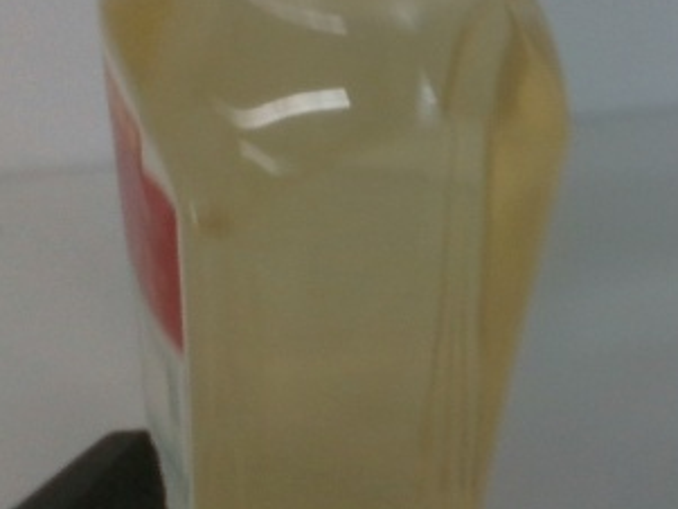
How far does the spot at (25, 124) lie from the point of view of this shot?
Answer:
11.9 in
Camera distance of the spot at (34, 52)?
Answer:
11.5 in
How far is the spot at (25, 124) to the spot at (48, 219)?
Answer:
1.2 in
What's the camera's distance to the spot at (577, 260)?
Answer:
12.8 in
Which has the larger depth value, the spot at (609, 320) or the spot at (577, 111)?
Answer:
the spot at (577, 111)
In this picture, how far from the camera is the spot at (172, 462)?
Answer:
9.9 in
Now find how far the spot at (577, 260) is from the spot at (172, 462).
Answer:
5.7 in
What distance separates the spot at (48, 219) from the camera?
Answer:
12.5 in
